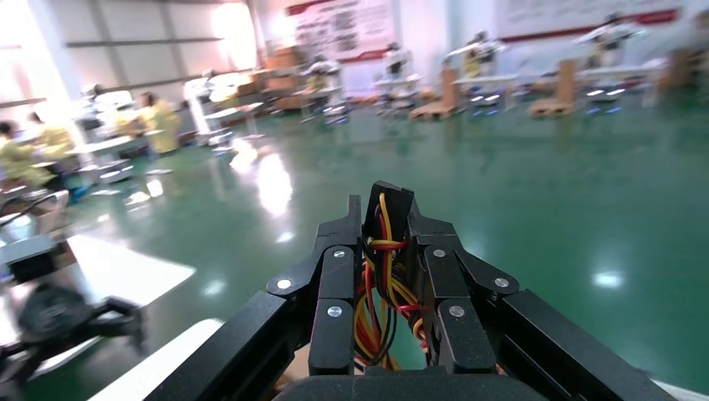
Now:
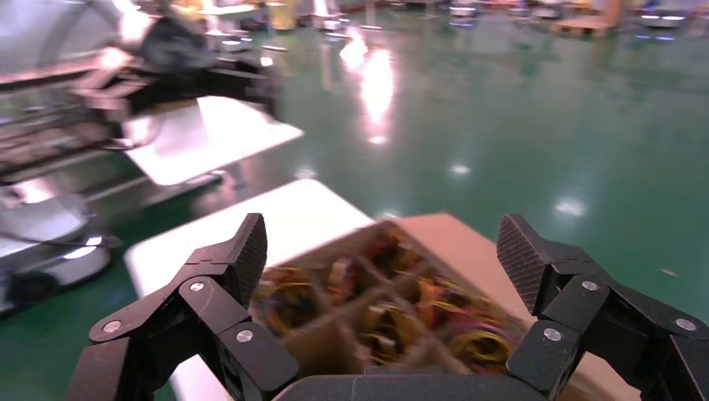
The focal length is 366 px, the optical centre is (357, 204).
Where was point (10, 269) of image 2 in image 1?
out of view
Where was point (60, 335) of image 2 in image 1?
out of view
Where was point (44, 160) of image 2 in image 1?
out of view
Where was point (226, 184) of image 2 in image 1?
hidden
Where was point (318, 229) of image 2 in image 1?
hidden
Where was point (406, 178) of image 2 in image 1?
hidden
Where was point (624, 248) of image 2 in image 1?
hidden
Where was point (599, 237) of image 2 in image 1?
hidden
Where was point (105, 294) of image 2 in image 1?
out of view
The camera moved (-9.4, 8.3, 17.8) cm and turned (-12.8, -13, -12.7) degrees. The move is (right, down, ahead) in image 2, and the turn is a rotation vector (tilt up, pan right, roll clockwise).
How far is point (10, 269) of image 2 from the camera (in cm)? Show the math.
In image 1: out of view, so can't triangulate
Depth by eye ≈ 140.3 cm
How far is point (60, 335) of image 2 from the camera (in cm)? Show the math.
In image 1: out of view, so can't triangulate
Depth by eye ≈ 139.9 cm
